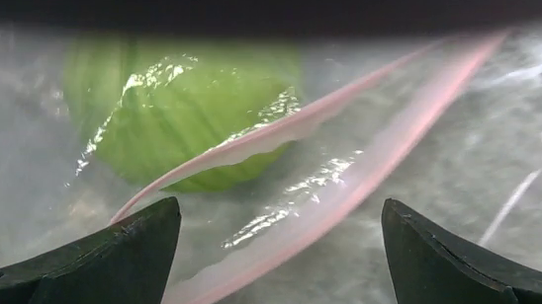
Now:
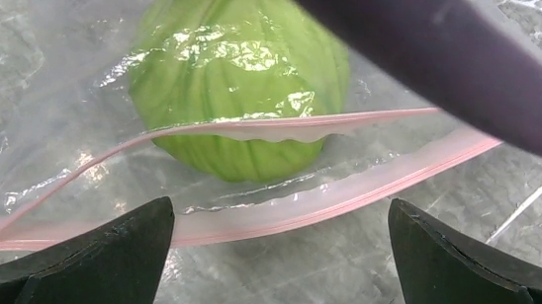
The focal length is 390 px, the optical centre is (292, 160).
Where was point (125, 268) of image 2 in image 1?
on the gripper
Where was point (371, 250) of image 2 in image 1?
[353, 279]
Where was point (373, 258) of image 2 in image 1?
[356, 287]
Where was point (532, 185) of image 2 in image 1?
[513, 182]
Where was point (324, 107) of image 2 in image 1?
moved
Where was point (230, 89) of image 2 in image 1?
moved
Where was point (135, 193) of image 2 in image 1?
hidden
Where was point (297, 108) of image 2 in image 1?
moved
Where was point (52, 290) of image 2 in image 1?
on the gripper
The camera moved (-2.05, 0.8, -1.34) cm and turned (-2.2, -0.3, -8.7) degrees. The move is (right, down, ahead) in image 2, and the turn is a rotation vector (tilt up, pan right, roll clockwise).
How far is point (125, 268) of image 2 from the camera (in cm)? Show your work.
Same point in image 1: it moves with the camera, so can't triangulate
Depth ≈ 10.9 cm
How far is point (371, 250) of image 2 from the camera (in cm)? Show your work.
Same point in image 1: (353, 279)
Lens distortion: small
Without the rotation = (353, 279) rotated by (2.2, 0.3, 8.7) degrees = (337, 271)
Parallax in x = 337 − 371 = -34 px
Pixels from centre = 337 − 292 = 45 px
Depth = (focal length × move right − pixels from centre × move ahead) ÷ parallax = (390 × (-2.05) − 45 × (-1.34)) ÷ (-34) = (-799.5 − (-60.3)) ÷ (-34) = -739.2 ÷ (-34) = 21.7 cm
